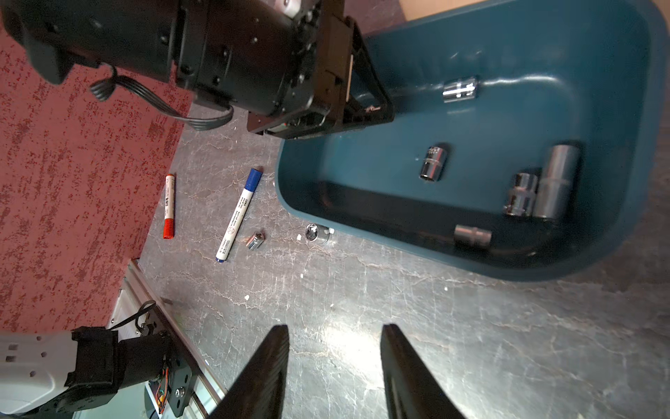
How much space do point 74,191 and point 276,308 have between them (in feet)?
1.83

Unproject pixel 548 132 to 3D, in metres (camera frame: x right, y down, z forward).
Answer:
(0.163, -0.051, 0.175)

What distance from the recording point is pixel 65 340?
30.2 centimetres

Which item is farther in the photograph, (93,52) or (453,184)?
(453,184)

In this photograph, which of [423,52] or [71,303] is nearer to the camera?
[423,52]

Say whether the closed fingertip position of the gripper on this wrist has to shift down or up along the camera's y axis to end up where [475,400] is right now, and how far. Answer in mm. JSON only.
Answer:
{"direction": "down", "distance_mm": 81}

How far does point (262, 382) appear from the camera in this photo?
2.70 inches

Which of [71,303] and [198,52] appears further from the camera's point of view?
[71,303]

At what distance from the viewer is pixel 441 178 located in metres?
0.21

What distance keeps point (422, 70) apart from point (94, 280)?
0.79 m

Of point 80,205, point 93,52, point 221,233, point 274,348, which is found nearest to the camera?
point 274,348

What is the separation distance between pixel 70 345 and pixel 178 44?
1.313ft

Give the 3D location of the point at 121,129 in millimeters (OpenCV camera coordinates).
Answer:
(-488, -167, 549)

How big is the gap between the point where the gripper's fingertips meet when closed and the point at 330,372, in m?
0.17

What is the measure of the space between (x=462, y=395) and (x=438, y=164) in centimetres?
16.9

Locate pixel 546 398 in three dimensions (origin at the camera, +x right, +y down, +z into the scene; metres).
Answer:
(0.139, 0.115, 0.151)

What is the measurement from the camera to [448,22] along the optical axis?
0.575 ft

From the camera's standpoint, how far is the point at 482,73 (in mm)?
203

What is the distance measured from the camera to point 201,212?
448mm

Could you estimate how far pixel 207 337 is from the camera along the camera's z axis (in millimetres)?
357

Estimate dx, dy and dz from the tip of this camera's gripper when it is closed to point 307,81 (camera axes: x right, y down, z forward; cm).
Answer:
(-1.3, -11.2, 3.1)

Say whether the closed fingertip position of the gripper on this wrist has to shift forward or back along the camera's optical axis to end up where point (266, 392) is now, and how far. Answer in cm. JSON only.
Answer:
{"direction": "back", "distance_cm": 2.4}

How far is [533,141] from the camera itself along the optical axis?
7.05 inches

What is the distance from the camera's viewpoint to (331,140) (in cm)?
29.4

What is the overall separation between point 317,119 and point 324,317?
0.19 m

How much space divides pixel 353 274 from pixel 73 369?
36.2 centimetres

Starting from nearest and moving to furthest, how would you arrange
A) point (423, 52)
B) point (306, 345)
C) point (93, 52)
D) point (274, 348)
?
point (274, 348), point (93, 52), point (423, 52), point (306, 345)
